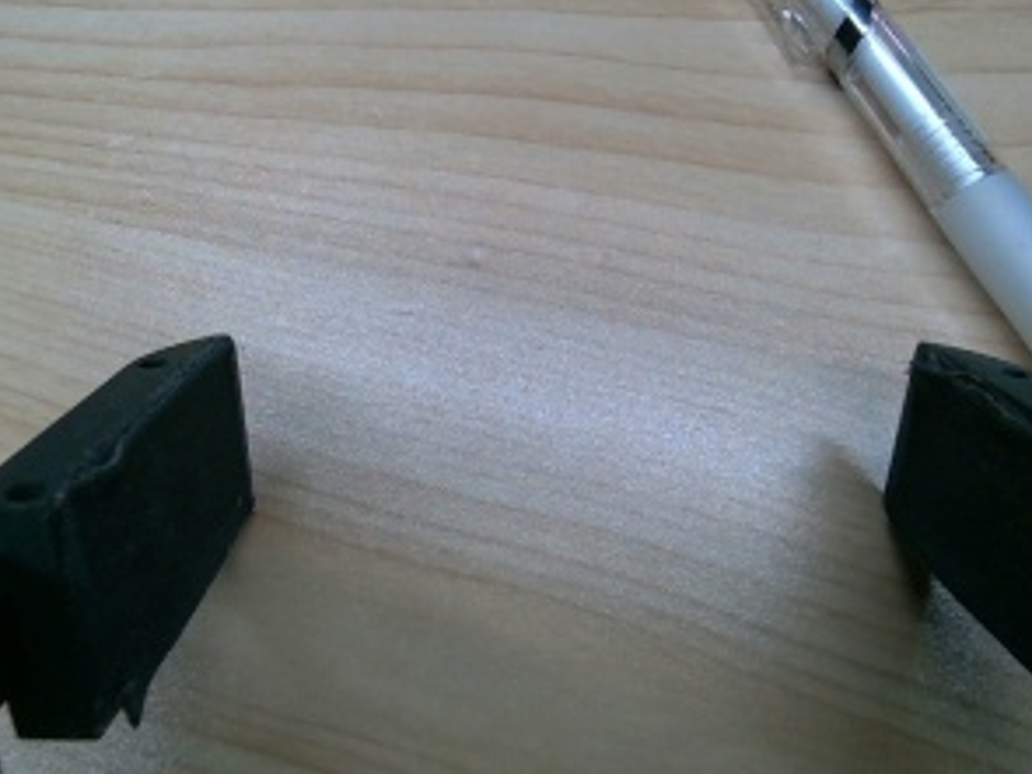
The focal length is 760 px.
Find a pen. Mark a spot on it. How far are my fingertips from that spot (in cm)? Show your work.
Where the fingertips would meet: at (562, 397), depth ≈ 11.2 cm
Pen: at (841, 33), depth ≈ 12.8 cm
Forward = object depth − fingertip depth = 12.8 − 11.2 = 1.6 cm
Right of the fingertips ≈ 4.8 cm
Down from the fingertips ≈ -6.1 cm
Distance = √(forward² + right² + down²) = √(1.6² + 4.8² + (-6.1)²) = 7.9 cm
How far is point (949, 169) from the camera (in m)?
0.11
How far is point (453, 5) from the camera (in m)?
0.14
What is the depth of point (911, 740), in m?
0.09
